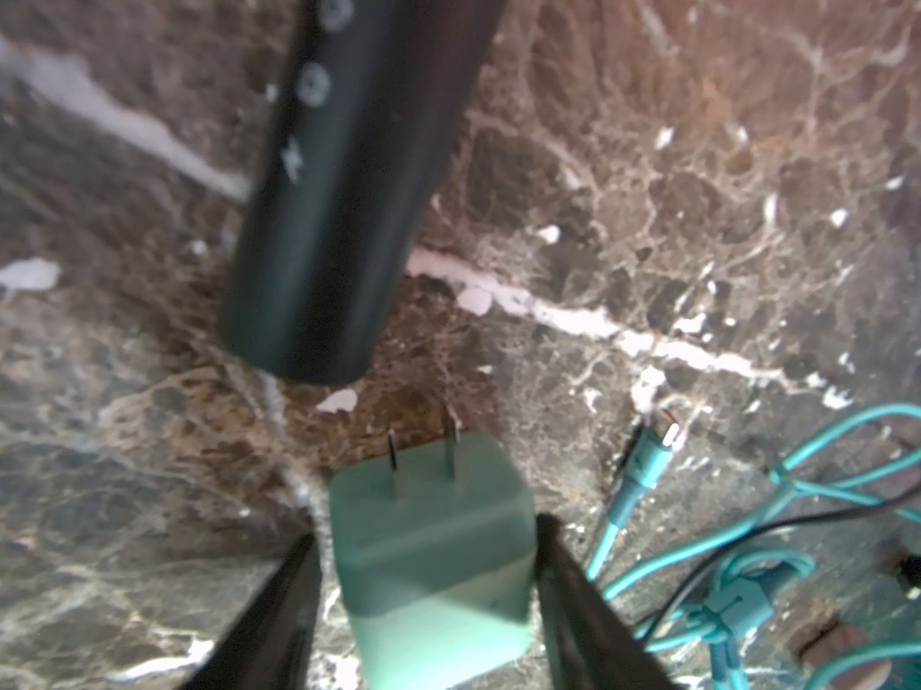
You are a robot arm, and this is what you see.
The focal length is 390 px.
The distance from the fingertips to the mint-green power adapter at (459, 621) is 2 cm.
